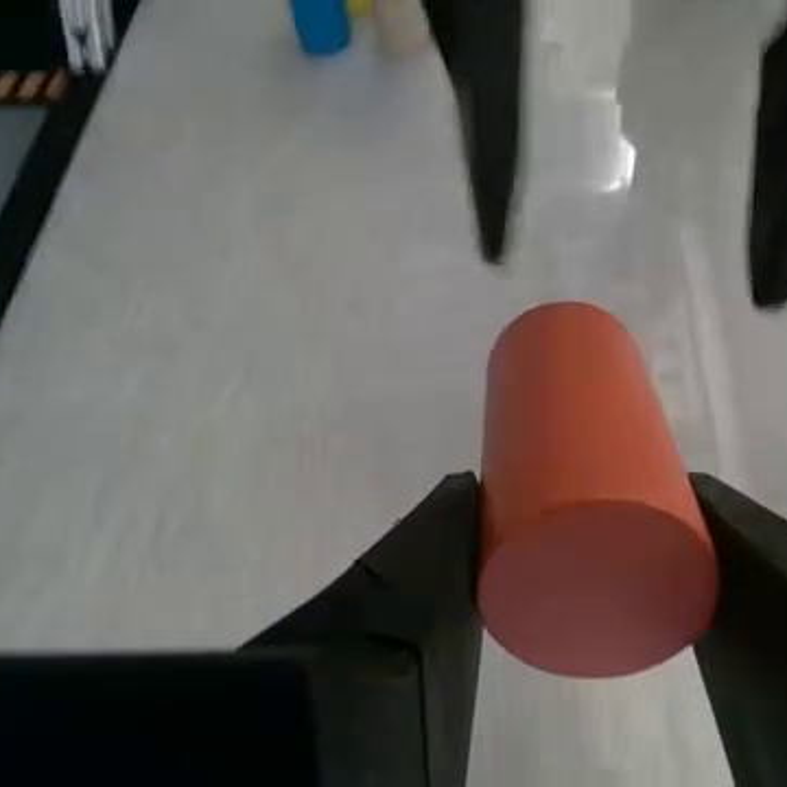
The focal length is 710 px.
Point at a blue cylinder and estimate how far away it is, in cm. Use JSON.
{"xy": [326, 33], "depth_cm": 38.7}
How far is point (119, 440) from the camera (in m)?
0.277
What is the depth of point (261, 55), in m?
0.393
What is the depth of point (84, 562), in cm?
25.3
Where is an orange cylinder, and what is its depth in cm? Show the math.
Location: (600, 571)
Edges: (484, 485), (691, 494)
Span in pixels = sqrt((691 - 484)^2 + (494 - 485)^2) = 207 px
Real span: about 2.6 cm
Distance from the camera = focal length * real span / span in pixels = 710 * 2.6 / 207 = 8.9 cm
